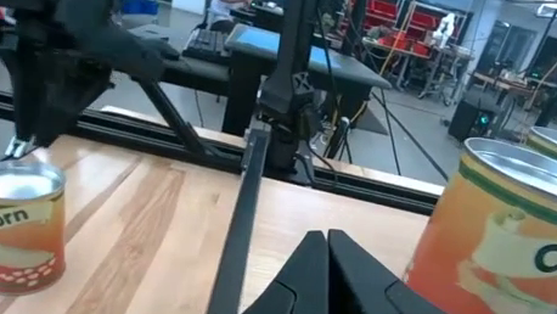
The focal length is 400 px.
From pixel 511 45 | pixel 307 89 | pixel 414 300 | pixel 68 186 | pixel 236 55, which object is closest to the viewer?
pixel 414 300

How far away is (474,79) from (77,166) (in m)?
4.778

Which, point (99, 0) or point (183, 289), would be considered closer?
point (99, 0)

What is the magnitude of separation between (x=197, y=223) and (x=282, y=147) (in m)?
0.210

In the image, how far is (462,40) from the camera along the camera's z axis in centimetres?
474.7

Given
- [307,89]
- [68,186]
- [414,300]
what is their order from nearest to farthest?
[414,300] < [68,186] < [307,89]

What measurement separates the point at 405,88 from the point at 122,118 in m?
4.826

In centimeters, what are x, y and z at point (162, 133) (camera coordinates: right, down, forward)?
(-20.1, -4.0, 68.2)

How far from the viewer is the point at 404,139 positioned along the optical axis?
3812mm

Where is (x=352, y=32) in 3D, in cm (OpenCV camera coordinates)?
(26.2, -44.2, 142.5)

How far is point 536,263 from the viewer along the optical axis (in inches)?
6.16

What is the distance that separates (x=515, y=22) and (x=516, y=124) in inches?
49.32

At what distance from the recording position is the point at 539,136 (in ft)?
0.868

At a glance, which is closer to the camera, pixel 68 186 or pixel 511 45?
pixel 68 186

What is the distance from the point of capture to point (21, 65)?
322 mm

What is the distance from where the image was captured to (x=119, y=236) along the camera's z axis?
0.438 m

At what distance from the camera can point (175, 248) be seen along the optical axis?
1.459 ft

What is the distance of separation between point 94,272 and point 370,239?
0.274 metres

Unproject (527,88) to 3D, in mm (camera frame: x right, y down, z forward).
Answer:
(2572, -706, 4070)

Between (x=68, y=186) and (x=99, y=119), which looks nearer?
(x=68, y=186)

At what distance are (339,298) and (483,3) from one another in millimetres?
5411

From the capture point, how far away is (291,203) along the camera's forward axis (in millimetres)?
294

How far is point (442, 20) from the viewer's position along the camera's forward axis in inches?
187.30
